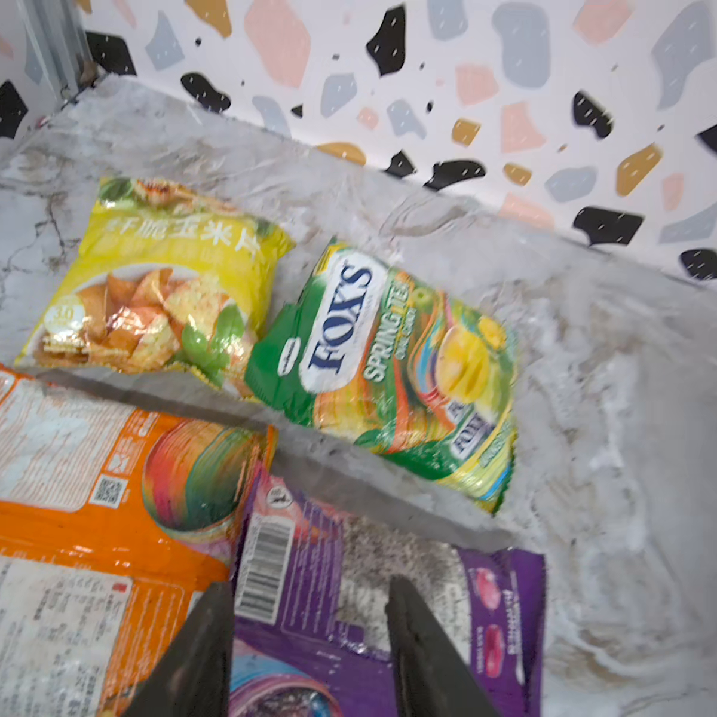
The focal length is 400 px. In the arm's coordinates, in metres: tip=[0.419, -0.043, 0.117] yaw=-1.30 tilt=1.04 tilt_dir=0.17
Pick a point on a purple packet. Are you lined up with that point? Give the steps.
Purple packet: pixel (318, 558)
Where the gripper would land, going straight down: (287, 615)
Gap right in the image ≈ 0.012 m
Gap up in the image ≈ 0.017 m
Image right, in the arm's axes = (cos(yaw), sin(yaw)) = (cos(-1.30), sin(-1.30)) = (0.267, -0.964)
Image up, in the arm's axes = (-sin(yaw), cos(yaw)) = (0.964, 0.267)
Move = gap right × image right + gap up × image up = 0.012 × (0.267, -0.964) + 0.017 × (0.964, 0.267) = (0.020, -0.007) m
Goal = tip + move = (0.419, -0.043) + (0.020, -0.007) = (0.439, -0.050) m
Distance to move = √(0.020² + (-0.007)²) = 0.021 m
Lined up (within 0.02 m)? 0.021 ≥ 0.02, so no
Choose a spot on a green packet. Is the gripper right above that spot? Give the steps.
Green packet: pixel (382, 364)
Where the gripper would land, going straight down: (287, 615)
Gap right in the image ≈ 0.048 m
Gap up in the image ≈ 0.109 m
Image right, in the arm's axes = (cos(yaw), sin(yaw)) = (cos(-1.30), sin(-1.30)) = (0.267, -0.964)
Image up, in the arm's axes = (-sin(yaw), cos(yaw)) = (0.964, 0.267)
Move = gap right × image right + gap up × image up = 0.048 × (0.267, -0.964) + 0.109 × (0.964, 0.267) = (0.118, -0.017) m
Goal = tip + move = (0.419, -0.043) + (0.118, -0.017) = (0.537, -0.060) m
Distance to move = √(0.118² + (-0.017)²) = 0.119 m
Lined up (within 0.02 m)? 0.119 ≥ 0.02, so no
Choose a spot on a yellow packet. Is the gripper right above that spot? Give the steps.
Yellow packet: pixel (159, 302)
Where the gripper would land, going straight down: (287, 615)
Gap right in the image ≈ -0.069 m
Gap up in the image ≈ 0.129 m
Image right, in the arm's axes = (cos(yaw), sin(yaw)) = (cos(-1.30), sin(-1.30)) = (0.267, -0.964)
Image up, in the arm's axes = (-sin(yaw), cos(yaw)) = (0.964, 0.267)
Move = gap right × image right + gap up × image up = -0.069 × (0.267, -0.964) + 0.129 × (0.964, 0.267) = (0.106, 0.101) m
Goal = tip + move = (0.419, -0.043) + (0.106, 0.101) = (0.525, 0.058) m
Distance to move = √(0.106² + 0.101²) = 0.146 m
Lined up (within 0.02 m)? 0.146 ≥ 0.02, so no
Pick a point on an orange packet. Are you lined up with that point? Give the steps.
Orange packet: pixel (52, 536)
Where the gripper would land, going straight down: (287, 615)
Gap right in the image ≈ -0.091 m
Gap up in the image ≈ 0.025 m
Image right, in the arm's axes = (cos(yaw), sin(yaw)) = (cos(-1.30), sin(-1.30)) = (0.267, -0.964)
Image up, in the arm's axes = (-sin(yaw), cos(yaw)) = (0.964, 0.267)
Move = gap right × image right + gap up × image up = -0.091 × (0.267, -0.964) + 0.025 × (0.964, 0.267) = (0.000, 0.094) m
Goal = tip + move = (0.419, -0.043) + (0.000, 0.094) = (0.419, 0.051) m
Distance to move = √(0.000² + 0.094²) = 0.094 m
Lined up (within 0.02 m)? 0.094 ≥ 0.02, so no
